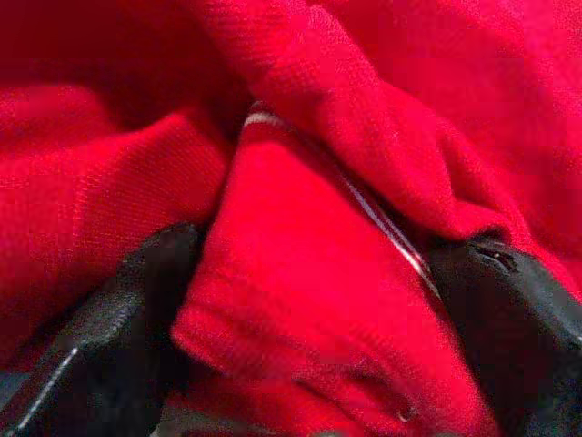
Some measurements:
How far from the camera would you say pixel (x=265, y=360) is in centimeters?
6.5 cm.
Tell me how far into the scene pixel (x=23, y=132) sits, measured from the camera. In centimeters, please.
7.9 cm.
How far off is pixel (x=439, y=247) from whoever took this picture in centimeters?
9.0 cm.
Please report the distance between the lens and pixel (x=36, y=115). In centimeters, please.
8.1 cm.
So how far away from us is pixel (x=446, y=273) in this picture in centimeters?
8.6 cm.
